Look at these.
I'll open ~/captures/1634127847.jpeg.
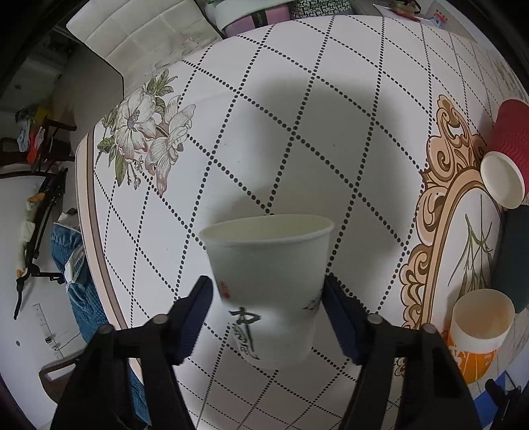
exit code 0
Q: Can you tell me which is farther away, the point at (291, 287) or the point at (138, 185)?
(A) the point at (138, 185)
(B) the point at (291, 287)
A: A
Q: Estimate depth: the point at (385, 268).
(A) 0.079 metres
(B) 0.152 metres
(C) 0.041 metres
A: B
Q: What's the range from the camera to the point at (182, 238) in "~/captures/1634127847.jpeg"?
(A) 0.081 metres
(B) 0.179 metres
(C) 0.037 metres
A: B
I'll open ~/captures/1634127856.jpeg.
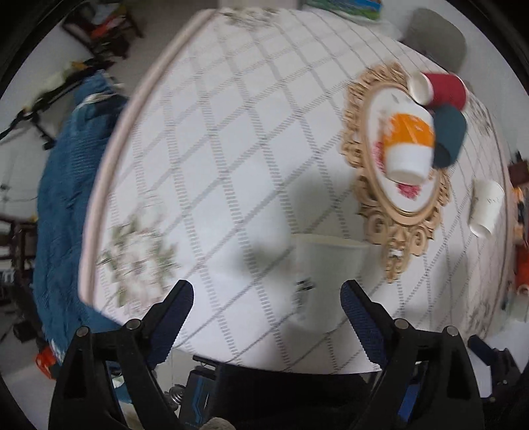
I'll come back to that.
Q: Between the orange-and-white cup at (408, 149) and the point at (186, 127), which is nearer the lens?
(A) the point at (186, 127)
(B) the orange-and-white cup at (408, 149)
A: B
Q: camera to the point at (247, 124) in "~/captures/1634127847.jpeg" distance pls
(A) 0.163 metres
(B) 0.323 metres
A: A
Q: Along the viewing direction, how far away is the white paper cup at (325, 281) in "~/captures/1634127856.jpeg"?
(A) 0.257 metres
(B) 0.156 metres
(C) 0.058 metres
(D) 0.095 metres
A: B
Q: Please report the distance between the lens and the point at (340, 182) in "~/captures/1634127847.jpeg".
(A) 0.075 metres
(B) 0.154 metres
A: B
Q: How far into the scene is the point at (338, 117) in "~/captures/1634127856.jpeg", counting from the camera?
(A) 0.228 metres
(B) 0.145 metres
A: A
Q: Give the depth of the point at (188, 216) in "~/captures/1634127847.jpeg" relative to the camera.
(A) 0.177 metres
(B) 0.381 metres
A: A
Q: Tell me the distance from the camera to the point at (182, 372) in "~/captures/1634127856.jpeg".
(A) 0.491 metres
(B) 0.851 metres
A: B
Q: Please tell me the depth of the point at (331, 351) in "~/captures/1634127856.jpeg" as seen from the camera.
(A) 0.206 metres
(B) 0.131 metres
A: A
